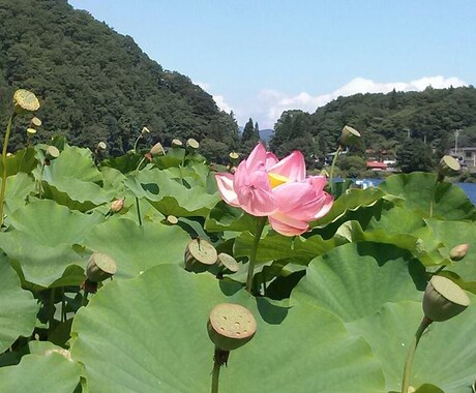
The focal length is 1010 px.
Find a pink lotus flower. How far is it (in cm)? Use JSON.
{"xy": [276, 190], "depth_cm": 223.0}
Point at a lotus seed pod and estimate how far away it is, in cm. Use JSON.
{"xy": [231, 326], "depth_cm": 179.2}
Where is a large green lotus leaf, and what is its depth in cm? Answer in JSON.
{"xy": [360, 279], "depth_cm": 244.5}
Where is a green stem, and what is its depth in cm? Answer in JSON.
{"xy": [255, 251], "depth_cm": 226.5}
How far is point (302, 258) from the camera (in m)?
2.778
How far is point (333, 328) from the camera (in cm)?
210.2
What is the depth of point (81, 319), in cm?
209.7
